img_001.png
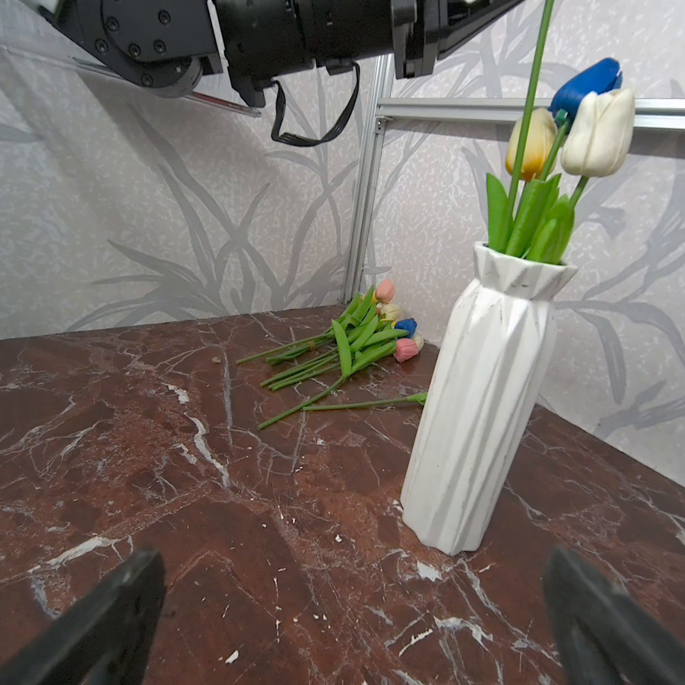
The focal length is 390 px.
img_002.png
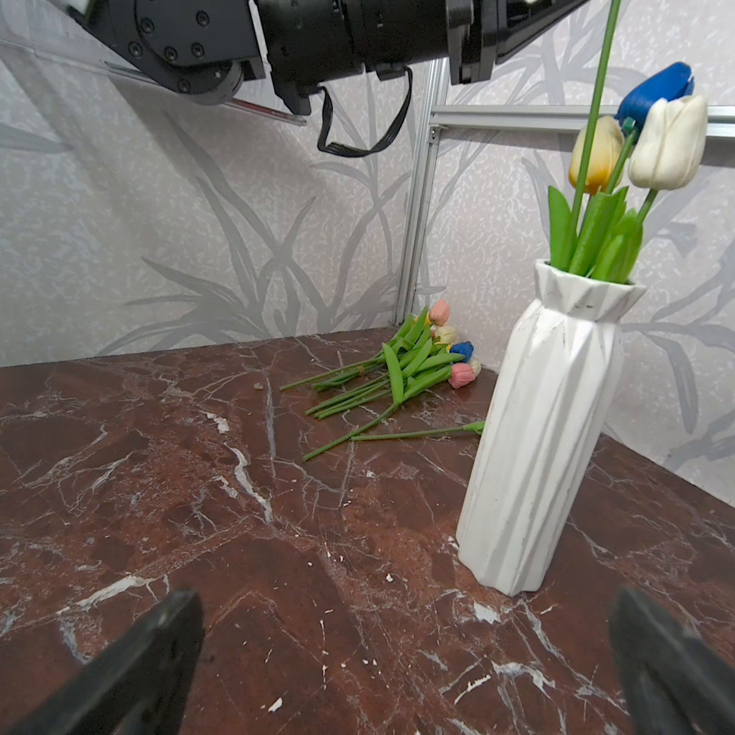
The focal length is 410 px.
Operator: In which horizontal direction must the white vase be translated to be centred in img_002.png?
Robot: left
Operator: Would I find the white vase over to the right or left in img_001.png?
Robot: right
